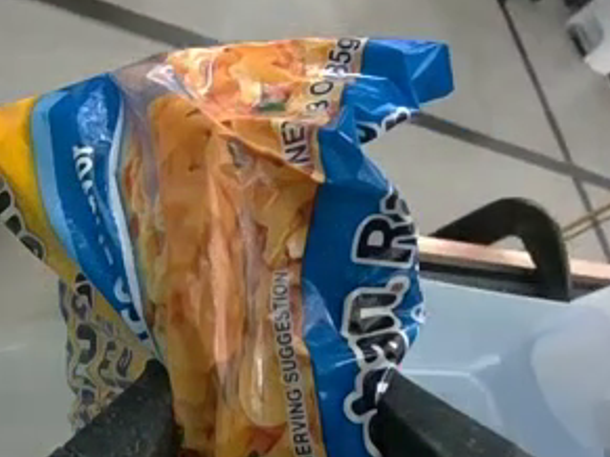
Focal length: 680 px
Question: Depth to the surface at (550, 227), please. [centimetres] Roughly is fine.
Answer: 49 cm

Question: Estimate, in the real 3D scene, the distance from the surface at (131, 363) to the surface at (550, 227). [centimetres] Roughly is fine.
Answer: 43 cm

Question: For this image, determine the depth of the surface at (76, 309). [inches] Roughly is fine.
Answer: 4 in

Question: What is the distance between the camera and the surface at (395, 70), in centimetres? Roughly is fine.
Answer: 11 cm

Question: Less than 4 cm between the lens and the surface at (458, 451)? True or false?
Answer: False

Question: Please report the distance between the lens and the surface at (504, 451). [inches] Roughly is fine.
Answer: 3 in

